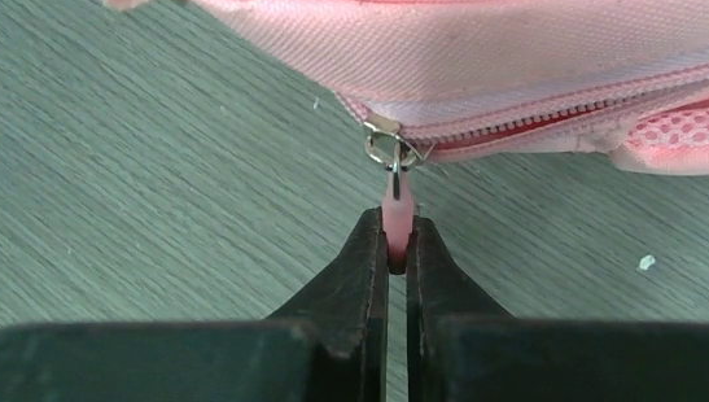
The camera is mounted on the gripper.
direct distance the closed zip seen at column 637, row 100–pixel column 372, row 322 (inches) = 3.4
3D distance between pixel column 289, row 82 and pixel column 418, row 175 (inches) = 2.1
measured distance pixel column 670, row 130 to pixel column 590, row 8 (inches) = 2.4
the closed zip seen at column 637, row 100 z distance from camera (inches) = 4.9
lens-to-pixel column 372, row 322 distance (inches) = 3.3
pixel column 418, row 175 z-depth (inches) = 7.0
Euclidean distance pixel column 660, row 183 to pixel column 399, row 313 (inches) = 3.9
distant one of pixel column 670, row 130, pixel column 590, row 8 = pixel column 670, row 130
